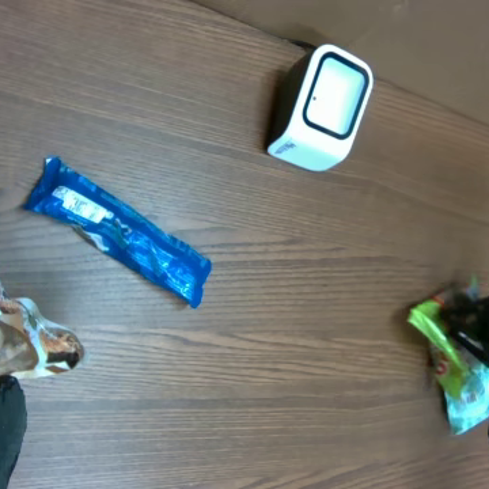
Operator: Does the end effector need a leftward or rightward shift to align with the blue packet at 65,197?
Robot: left
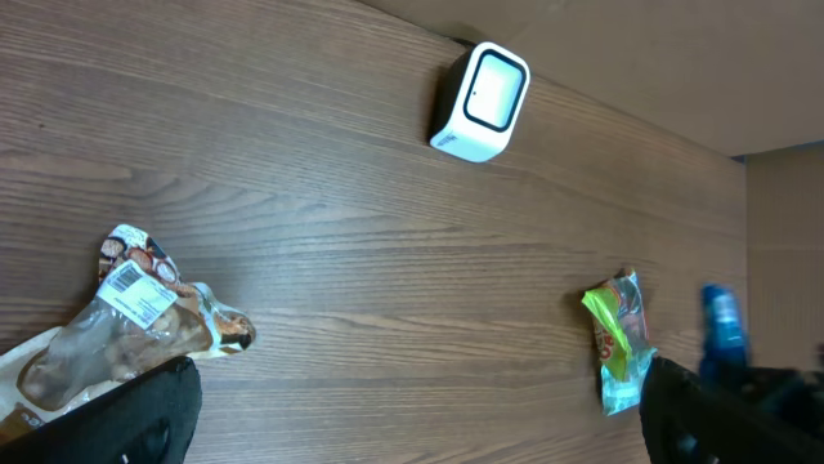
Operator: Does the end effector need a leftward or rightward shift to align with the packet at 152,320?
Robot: left
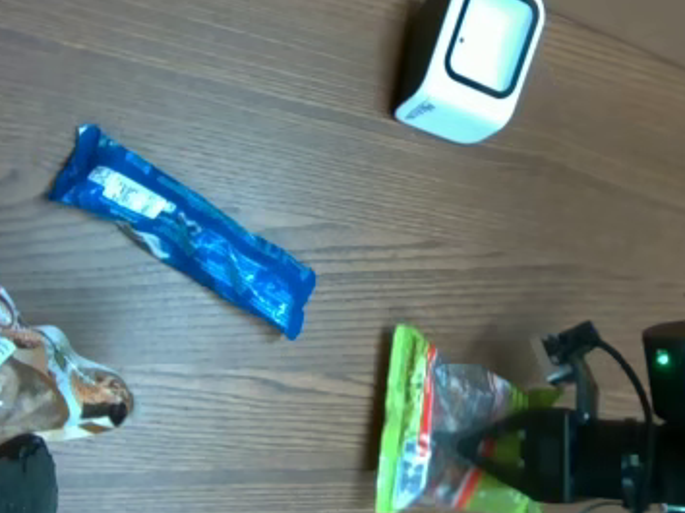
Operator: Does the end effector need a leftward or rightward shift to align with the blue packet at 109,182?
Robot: left
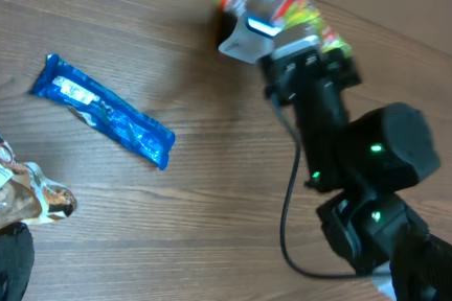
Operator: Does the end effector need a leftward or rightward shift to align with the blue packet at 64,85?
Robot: left
